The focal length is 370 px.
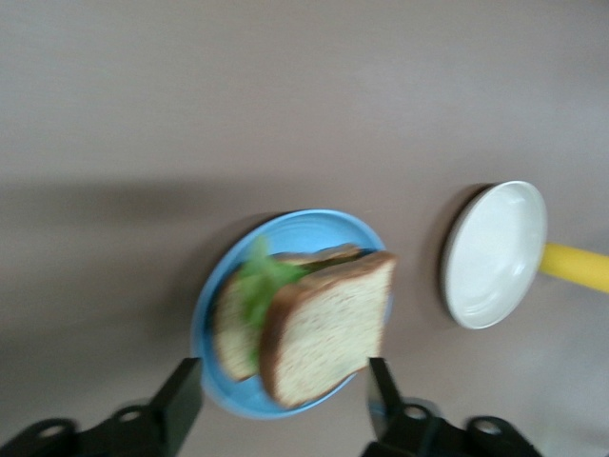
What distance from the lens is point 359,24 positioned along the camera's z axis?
32.0 centimetres

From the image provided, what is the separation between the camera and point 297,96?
30.6 cm

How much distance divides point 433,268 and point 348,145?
20.4 centimetres

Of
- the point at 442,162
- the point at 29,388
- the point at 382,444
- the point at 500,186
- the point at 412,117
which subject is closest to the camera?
the point at 382,444

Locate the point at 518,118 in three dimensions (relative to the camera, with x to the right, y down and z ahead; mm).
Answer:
(271, -147, 471)

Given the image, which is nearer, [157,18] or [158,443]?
[158,443]

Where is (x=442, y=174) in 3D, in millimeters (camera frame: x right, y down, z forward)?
(154, -66, 421)

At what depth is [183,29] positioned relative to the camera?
0.251 meters

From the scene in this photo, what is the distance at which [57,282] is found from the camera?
249mm

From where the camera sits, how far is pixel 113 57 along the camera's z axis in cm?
23.5

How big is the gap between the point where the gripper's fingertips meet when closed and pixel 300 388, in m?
0.130

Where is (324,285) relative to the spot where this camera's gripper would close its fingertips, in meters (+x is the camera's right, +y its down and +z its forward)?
(0.022, -0.024, 0.106)

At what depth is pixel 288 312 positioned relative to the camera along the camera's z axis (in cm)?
25.9

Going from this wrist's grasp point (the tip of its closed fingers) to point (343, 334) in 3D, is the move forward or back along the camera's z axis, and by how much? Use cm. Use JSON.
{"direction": "forward", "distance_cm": 12.6}

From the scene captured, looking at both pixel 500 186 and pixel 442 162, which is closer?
pixel 442 162

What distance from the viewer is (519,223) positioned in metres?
0.517

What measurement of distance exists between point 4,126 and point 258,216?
0.176 m

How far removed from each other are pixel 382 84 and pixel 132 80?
0.714 feet

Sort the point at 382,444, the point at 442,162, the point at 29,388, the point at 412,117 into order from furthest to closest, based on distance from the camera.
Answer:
the point at 442,162 > the point at 412,117 > the point at 29,388 > the point at 382,444

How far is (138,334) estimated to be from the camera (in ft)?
0.940

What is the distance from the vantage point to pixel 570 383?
2.623 ft

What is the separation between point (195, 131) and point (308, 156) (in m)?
0.100

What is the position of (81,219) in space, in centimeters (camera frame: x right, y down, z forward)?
(-15.3, -0.9, 24.7)

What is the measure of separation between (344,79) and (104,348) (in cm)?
29.5

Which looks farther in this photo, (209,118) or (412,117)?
(412,117)

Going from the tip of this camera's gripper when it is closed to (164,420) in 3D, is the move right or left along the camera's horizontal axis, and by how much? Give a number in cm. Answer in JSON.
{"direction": "left", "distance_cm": 3.5}

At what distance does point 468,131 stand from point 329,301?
0.285m
